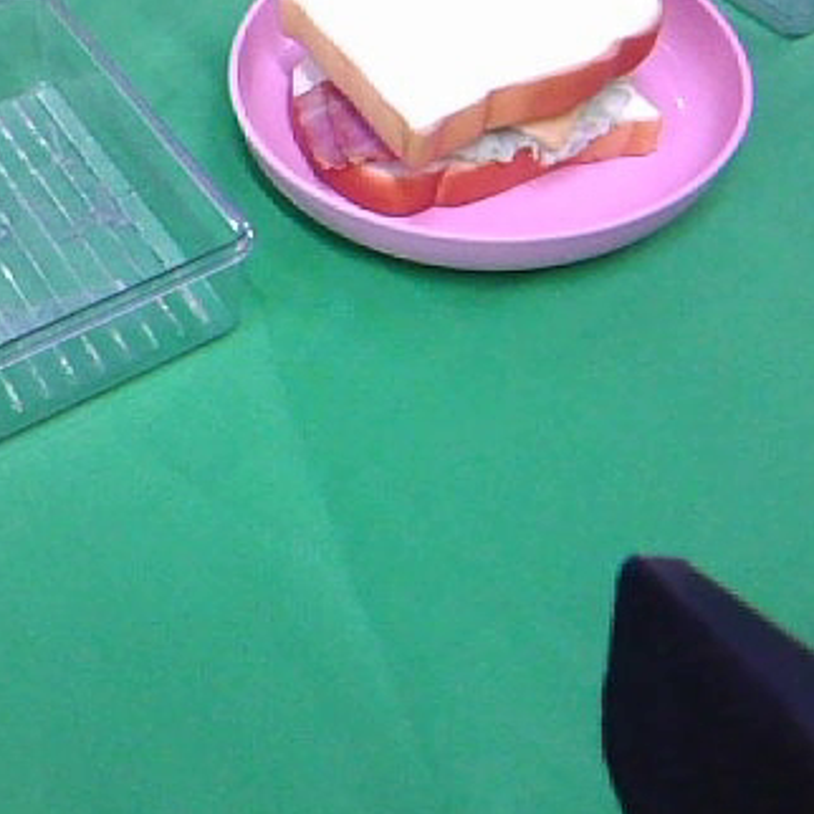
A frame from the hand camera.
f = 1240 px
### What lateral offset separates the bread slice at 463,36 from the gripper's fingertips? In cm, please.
From here, 9.0 cm right.

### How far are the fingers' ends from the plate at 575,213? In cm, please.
40.2 cm.

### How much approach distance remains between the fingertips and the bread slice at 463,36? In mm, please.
394 mm along the approach axis.

